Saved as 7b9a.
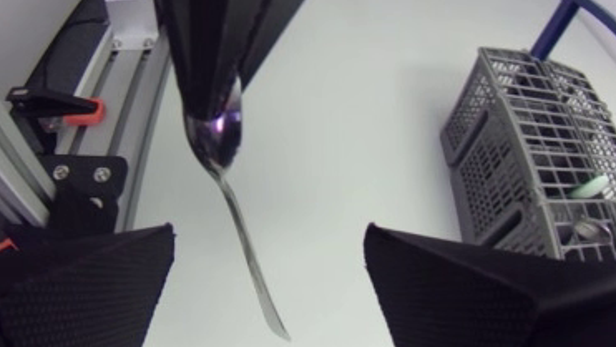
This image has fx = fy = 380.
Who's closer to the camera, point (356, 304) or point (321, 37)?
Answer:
point (356, 304)
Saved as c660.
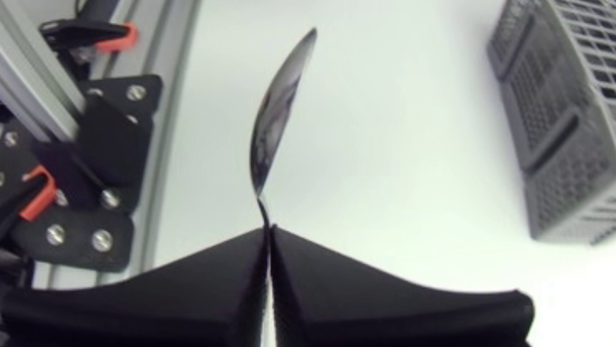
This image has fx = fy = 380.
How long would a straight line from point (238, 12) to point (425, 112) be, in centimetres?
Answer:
~22.4 centimeters
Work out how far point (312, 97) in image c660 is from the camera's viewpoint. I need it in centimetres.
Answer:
~32.3 centimeters
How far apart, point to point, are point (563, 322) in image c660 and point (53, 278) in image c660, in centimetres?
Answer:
~37.6 centimeters
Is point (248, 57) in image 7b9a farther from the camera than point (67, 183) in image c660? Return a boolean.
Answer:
false
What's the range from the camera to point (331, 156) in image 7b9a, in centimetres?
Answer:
~37.0 centimeters
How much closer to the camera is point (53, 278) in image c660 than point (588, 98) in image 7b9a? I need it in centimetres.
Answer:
8.0 centimeters
